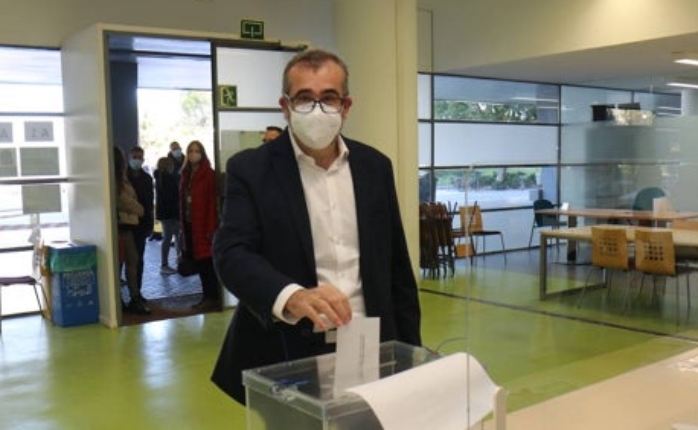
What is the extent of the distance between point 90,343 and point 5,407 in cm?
143

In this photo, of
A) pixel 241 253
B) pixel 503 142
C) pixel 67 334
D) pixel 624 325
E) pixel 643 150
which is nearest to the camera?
pixel 241 253

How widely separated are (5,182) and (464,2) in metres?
5.85

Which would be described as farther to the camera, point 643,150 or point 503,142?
point 503,142

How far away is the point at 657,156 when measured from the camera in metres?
2.01

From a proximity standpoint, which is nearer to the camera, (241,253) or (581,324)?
(241,253)

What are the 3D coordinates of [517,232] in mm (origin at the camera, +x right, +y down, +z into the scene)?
(731, 77, 3014)

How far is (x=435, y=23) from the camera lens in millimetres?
9287

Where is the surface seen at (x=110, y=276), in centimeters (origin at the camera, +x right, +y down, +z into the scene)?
(-209, 54, 595)

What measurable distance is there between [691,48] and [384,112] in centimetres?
345

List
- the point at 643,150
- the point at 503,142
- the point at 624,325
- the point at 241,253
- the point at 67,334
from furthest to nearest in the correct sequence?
the point at 503,142 → the point at 67,334 → the point at 624,325 → the point at 643,150 → the point at 241,253

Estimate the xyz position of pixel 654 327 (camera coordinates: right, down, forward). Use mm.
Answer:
(1058, 389, 2415)

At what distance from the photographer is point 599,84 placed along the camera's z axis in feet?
35.9

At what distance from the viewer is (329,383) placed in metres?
1.33

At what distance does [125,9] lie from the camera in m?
6.89

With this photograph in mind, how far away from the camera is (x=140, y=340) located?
5.59 meters

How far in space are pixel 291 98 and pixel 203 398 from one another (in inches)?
119

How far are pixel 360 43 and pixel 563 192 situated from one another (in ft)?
17.9

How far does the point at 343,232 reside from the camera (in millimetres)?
1769

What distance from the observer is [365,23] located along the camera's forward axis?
7.30m

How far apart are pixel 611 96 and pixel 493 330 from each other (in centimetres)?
1019

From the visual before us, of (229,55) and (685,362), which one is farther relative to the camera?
(229,55)

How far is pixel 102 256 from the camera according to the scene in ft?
20.0
